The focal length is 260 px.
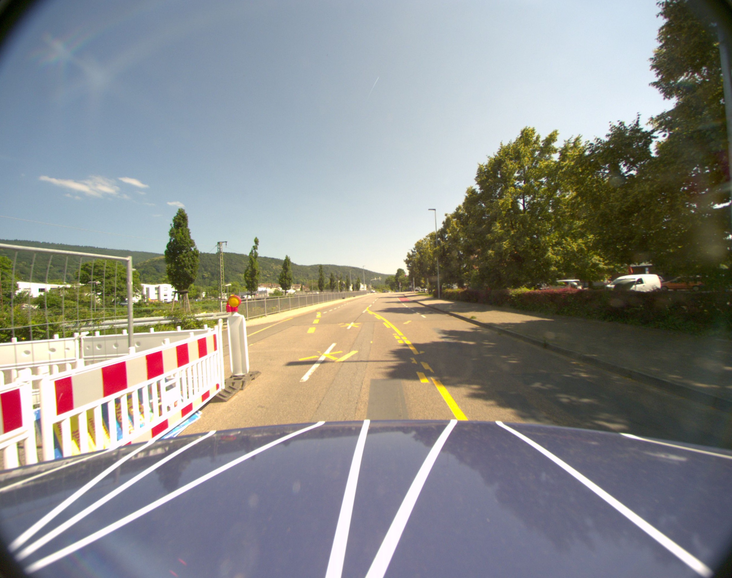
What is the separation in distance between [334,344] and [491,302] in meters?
11.7

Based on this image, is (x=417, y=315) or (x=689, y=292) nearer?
(x=689, y=292)

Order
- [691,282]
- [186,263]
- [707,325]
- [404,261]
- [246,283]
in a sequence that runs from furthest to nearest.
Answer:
[404,261]
[246,283]
[186,263]
[691,282]
[707,325]

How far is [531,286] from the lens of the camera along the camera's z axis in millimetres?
17944

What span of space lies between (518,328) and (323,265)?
35207 mm

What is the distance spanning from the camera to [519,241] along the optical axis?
15.0 metres

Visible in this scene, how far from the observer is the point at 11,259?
6000 cm

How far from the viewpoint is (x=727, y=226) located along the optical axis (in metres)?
5.57

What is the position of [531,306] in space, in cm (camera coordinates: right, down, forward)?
(746, 68, 1166)

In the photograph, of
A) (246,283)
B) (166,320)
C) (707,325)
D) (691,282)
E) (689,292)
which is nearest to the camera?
(707,325)

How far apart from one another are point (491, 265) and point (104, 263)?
108 metres

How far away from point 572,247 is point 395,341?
11.9 m

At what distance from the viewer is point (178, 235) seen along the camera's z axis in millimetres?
12878

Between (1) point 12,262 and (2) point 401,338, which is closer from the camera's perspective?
(2) point 401,338

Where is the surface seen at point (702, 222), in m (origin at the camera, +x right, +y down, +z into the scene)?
(8.04, -1.66, 6.16)

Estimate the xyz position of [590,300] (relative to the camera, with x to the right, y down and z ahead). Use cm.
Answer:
(745, 30, 860)

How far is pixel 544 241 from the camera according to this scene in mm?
13772

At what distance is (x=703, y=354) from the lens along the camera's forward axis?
505 centimetres

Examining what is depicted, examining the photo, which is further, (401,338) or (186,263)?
(186,263)

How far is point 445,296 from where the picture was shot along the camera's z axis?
88.2 ft

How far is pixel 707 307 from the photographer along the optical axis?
5.43 metres

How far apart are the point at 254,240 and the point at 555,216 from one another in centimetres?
2077

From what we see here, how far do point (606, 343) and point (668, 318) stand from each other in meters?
1.60
